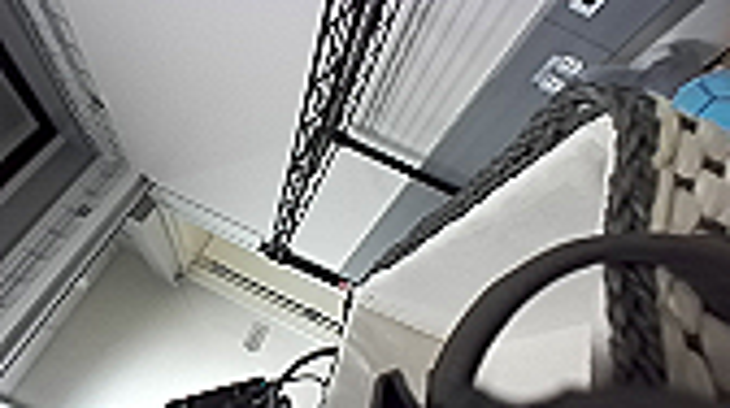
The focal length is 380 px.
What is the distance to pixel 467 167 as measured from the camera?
2.826 ft

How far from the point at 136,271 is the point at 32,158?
1.710m

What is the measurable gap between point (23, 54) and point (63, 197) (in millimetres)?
583

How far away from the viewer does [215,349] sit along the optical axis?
2953mm

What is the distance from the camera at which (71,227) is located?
4.909 feet

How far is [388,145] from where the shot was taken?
0.956 metres

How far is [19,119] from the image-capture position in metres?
1.596

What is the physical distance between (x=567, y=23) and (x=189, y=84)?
914 millimetres

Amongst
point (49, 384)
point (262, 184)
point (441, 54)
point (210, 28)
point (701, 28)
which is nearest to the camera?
point (701, 28)

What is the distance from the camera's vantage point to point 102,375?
273.6 cm

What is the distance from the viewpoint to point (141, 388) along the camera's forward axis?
275.7 cm

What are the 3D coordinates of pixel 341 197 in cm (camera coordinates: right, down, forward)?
(-4.2, -3.1, 119.3)

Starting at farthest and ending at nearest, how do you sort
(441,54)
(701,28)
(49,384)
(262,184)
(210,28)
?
1. (49,384)
2. (262,184)
3. (210,28)
4. (441,54)
5. (701,28)

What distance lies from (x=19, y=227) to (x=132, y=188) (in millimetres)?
407

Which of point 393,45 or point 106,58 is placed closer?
point 393,45

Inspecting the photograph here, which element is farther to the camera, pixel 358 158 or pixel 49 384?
pixel 49 384

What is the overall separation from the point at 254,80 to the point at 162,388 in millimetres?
2743

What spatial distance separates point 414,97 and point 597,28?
353 millimetres

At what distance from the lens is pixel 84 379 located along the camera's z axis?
8.875ft

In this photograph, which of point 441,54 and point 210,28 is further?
point 210,28

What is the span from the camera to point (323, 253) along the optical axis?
1639 mm

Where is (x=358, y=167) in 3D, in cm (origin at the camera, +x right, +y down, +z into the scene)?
(1.1, -10.9, 102.8)

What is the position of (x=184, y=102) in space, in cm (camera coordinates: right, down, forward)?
(-50.0, -31.1, 111.6)
